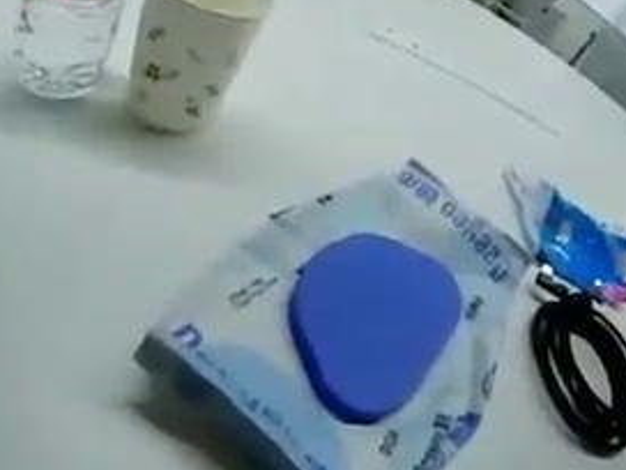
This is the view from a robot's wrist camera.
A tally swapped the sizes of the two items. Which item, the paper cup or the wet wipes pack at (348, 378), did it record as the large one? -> The paper cup.
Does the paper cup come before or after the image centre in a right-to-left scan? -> After.
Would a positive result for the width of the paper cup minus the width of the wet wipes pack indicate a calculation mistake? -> Yes.
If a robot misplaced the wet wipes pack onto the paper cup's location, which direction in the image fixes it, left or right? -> Right.
